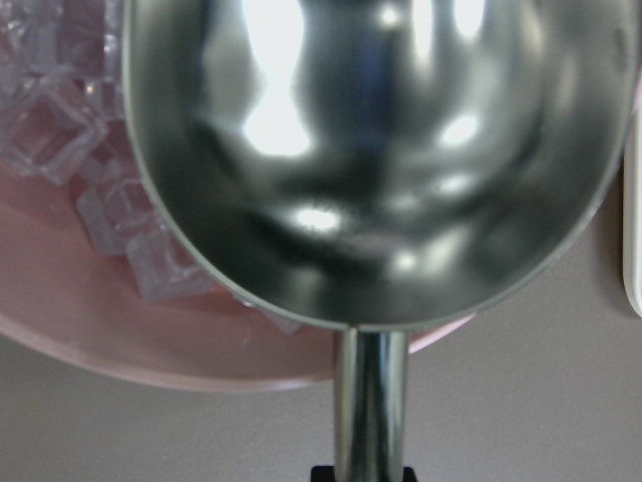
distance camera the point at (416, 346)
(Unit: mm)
136 mm
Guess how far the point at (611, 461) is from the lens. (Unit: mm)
261 mm
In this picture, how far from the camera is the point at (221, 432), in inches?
8.1 in
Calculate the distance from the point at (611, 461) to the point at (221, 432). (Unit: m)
0.219 m
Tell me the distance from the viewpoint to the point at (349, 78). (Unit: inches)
4.5 in
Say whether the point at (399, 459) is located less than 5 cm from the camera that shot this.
No
